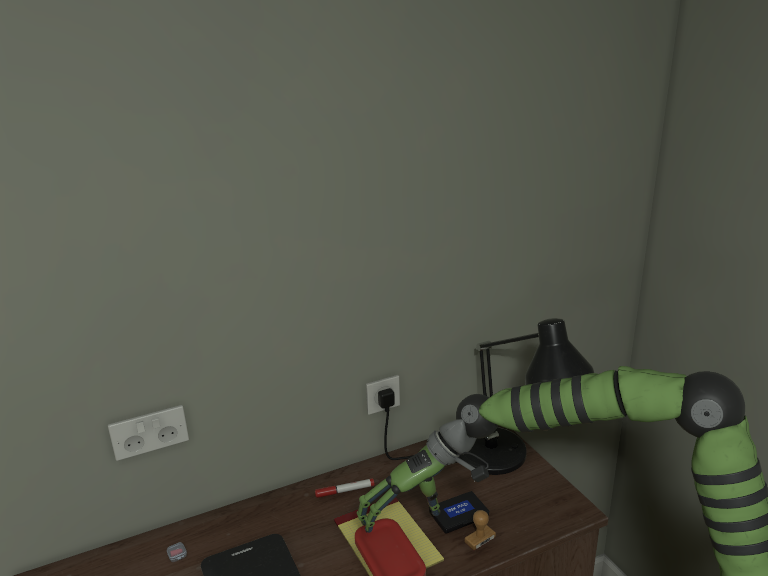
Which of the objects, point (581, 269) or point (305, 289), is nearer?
point (305, 289)

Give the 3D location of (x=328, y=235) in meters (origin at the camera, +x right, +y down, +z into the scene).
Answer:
(-0.113, -0.107, 1.426)

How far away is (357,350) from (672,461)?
0.987 m

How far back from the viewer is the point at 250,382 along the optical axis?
4.842ft

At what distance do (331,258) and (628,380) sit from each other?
25.20 inches

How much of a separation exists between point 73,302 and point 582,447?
145.6cm

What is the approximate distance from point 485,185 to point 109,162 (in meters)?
0.779

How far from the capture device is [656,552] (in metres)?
2.068

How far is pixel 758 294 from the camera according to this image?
1568 mm

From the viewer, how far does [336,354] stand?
1.545m

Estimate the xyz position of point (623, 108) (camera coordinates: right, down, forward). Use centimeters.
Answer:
(56.1, -42.0, 163.9)

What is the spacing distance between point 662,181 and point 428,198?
2.159 feet

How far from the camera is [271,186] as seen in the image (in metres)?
1.334

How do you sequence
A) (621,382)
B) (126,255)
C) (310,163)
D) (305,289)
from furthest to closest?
1. (305,289)
2. (310,163)
3. (126,255)
4. (621,382)

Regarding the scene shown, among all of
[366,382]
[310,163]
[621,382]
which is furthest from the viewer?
[366,382]

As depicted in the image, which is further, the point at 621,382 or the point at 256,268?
the point at 256,268

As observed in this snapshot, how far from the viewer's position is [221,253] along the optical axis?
134.1cm

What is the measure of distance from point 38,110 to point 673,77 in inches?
53.76

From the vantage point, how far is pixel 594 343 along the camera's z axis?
6.238ft

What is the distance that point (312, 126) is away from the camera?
132.5 cm

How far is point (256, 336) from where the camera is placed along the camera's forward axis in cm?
144.1

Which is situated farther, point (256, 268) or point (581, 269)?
point (581, 269)

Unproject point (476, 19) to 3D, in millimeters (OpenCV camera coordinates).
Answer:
(184, -533, 1390)
